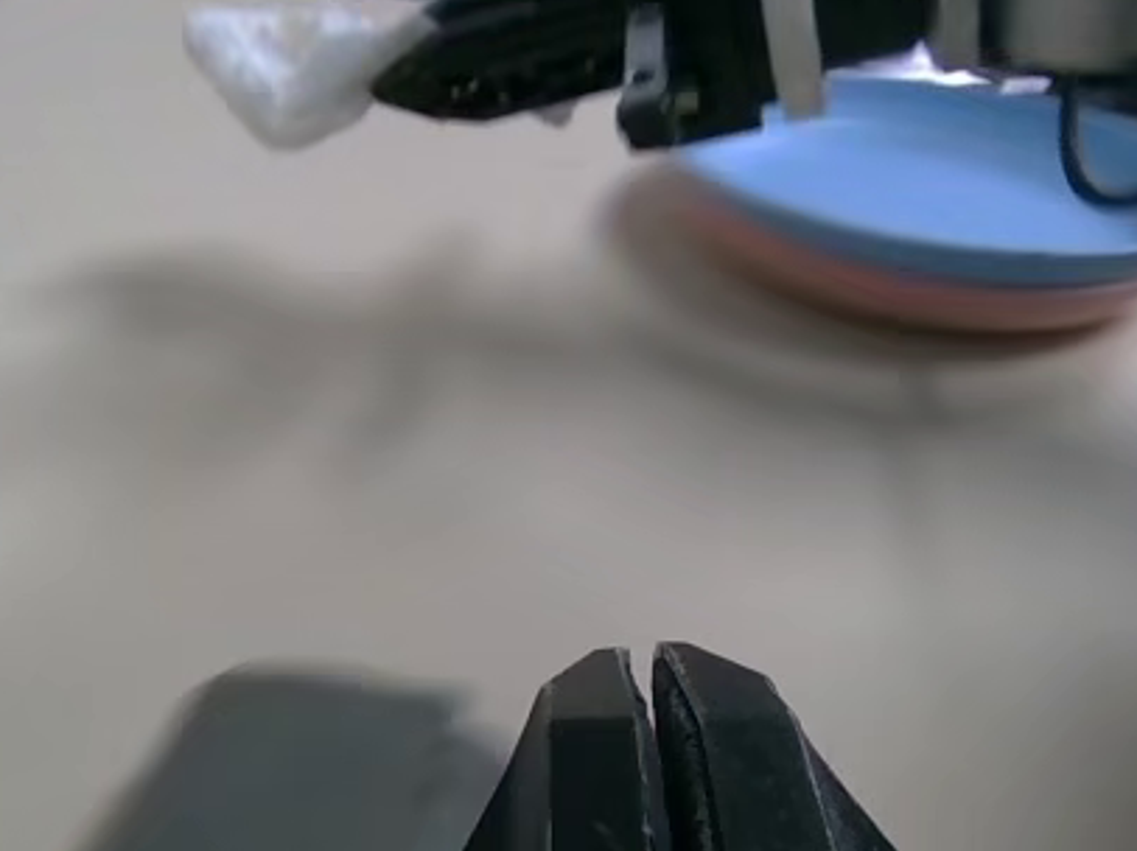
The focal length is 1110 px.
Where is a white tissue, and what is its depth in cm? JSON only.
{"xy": [295, 68], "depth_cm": 28.1}
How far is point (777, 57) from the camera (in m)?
0.249
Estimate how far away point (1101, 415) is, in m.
0.322
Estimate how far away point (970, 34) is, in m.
0.255
